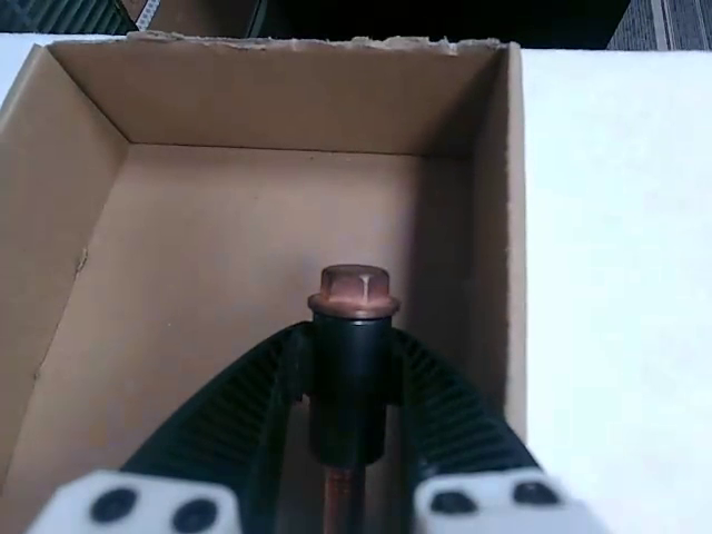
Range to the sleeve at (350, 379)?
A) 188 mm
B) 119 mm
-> B
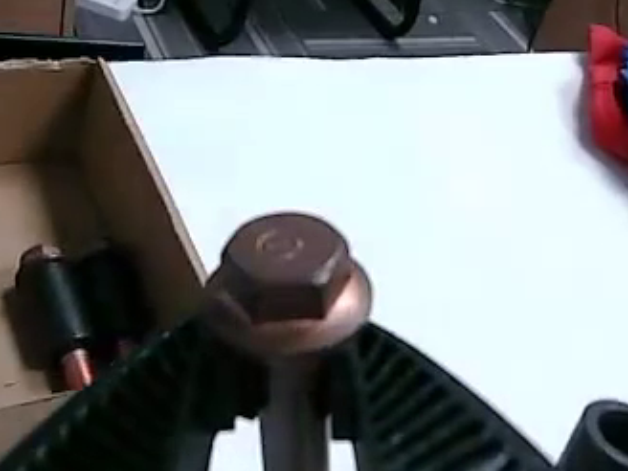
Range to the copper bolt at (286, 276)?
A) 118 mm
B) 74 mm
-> A
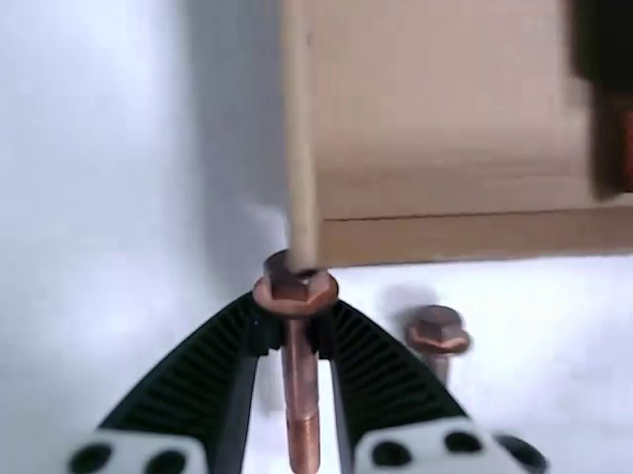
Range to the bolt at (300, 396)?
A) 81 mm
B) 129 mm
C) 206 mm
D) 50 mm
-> B
